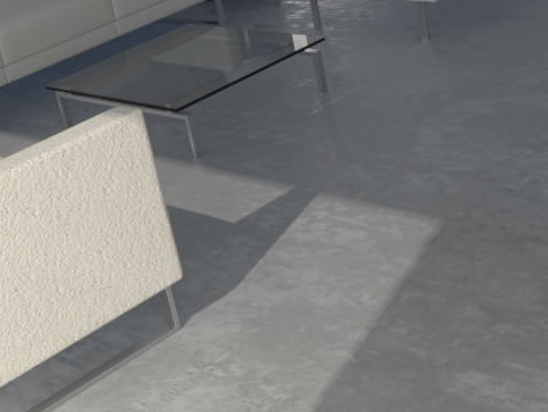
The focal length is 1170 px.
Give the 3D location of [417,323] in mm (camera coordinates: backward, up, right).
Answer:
(-2728, -275, 335)

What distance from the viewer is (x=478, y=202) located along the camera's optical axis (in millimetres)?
3262

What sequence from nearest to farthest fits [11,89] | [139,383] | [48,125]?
[139,383] → [48,125] → [11,89]

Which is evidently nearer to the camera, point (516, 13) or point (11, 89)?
point (516, 13)

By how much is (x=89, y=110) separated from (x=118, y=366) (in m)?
2.07

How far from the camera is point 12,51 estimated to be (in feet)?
15.3

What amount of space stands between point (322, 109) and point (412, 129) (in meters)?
0.45

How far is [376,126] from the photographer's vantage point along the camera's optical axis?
3933mm

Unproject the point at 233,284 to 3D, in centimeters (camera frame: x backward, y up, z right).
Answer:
(-309, -21, -11)

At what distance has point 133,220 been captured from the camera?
2686 millimetres

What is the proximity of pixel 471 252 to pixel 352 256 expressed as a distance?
0.32m

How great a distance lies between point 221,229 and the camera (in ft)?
11.2

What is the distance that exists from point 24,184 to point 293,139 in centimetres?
162

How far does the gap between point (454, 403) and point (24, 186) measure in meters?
1.00

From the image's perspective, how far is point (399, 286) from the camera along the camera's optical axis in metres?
2.91

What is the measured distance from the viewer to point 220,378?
267 centimetres

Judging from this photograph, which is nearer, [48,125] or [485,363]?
[485,363]

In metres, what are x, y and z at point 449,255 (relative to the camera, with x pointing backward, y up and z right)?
(-3.01, -0.13, 0.45)

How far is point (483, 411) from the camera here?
7.77 feet

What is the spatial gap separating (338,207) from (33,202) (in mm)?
1148

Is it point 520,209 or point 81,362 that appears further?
point 520,209

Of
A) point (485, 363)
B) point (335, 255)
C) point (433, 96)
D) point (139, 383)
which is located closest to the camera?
point (485, 363)

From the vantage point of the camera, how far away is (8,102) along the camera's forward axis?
16.4 feet
